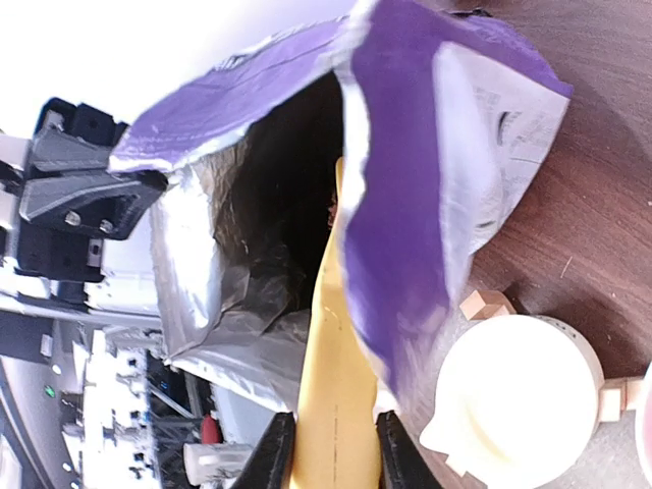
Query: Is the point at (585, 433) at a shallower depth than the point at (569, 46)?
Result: yes
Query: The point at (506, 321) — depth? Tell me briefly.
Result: Maybe 21.4 cm.
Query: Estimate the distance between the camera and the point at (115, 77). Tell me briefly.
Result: Maybe 46.1 cm.
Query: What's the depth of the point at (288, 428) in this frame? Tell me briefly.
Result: Maybe 8.1 cm.
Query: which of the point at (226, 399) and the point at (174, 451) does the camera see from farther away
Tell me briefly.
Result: My answer is the point at (174, 451).
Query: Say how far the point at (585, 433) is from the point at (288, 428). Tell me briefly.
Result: About 19.4 cm apart.
